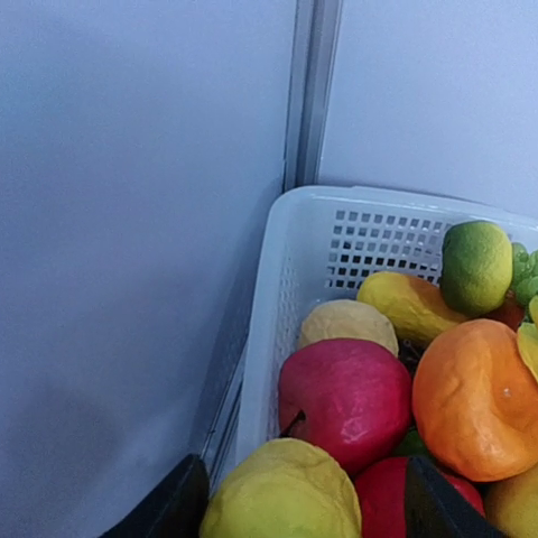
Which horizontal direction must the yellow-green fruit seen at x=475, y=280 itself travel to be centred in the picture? Left.
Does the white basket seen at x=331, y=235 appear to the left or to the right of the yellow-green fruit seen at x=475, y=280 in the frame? Left.
